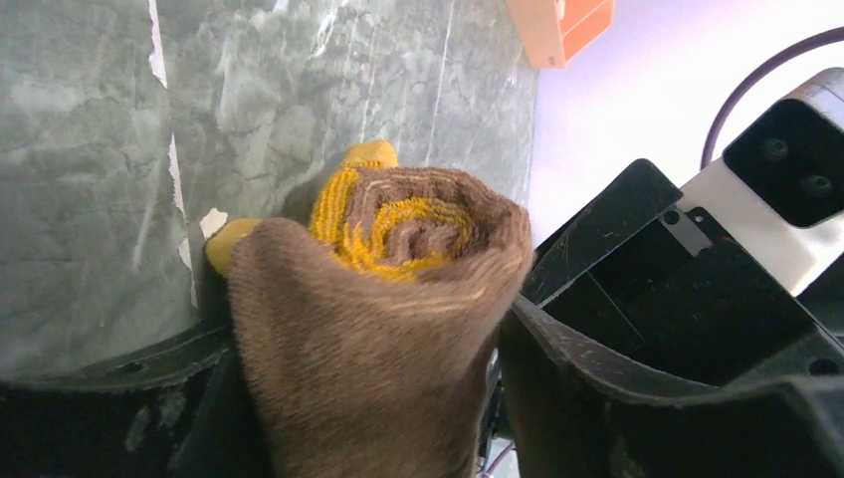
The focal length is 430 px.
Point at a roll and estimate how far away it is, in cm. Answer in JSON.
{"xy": [388, 300], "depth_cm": 8.4}
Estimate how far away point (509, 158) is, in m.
0.466
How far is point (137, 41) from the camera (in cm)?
8.6
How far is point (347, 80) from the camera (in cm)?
16.0
